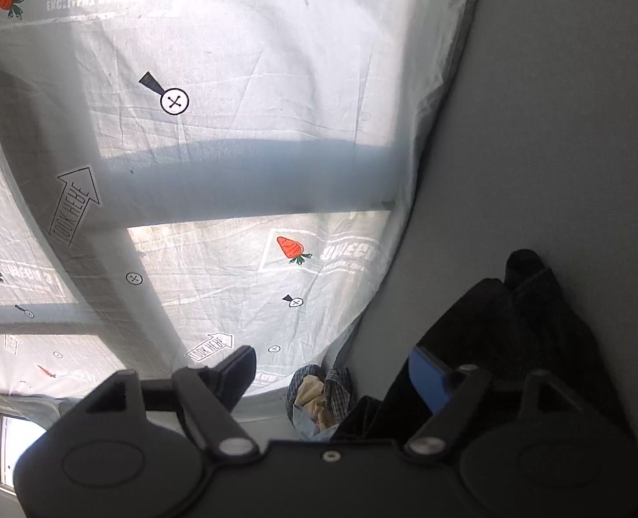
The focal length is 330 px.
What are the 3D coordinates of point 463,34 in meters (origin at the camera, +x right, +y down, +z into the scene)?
(0.150, -0.243, 0.262)

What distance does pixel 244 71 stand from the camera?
26.8cm

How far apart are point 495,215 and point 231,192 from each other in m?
0.294

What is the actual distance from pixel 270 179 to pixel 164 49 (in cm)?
20.3

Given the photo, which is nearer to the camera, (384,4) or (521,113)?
(521,113)

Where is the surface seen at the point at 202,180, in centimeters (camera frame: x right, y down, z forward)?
(-13.6, -9.2, 35.6)

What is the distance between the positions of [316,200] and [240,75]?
201mm

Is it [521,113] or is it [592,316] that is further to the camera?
[521,113]

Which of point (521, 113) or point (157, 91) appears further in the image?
point (157, 91)

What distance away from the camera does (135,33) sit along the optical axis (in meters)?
0.202

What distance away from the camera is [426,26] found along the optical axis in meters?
0.276

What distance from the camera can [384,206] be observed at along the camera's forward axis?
457 millimetres

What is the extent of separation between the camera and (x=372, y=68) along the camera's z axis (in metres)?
0.303

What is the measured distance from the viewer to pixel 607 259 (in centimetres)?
14.8

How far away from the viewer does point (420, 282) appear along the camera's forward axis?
38.5 cm

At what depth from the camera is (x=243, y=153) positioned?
1.129 feet

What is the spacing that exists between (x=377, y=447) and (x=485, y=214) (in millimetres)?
271

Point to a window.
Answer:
(12, 441)
